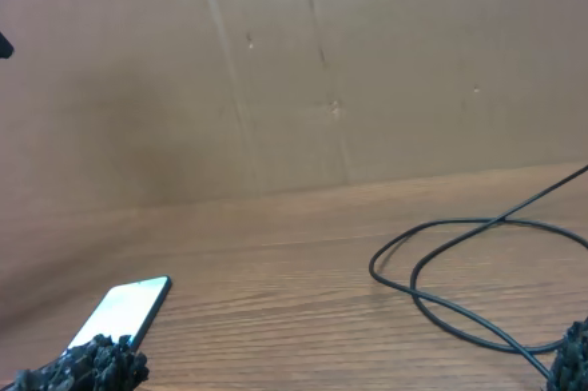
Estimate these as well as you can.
the phone near <123, 315> distance (gripper tips):
428 mm
